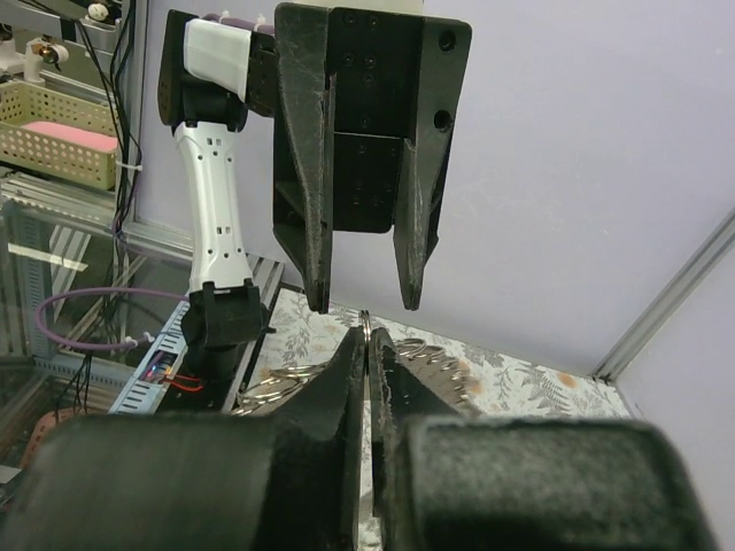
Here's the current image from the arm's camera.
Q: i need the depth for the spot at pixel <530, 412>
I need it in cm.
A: Looks like 76.5cm.
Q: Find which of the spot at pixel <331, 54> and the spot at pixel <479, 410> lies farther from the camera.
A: Probably the spot at pixel <479, 410>.
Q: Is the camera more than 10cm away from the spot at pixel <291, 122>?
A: yes
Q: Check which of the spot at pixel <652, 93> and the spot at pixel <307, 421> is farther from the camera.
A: My answer is the spot at pixel <652, 93>.
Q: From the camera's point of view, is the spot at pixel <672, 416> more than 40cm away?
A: yes
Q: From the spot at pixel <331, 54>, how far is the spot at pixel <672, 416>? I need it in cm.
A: Estimated: 89.4cm.
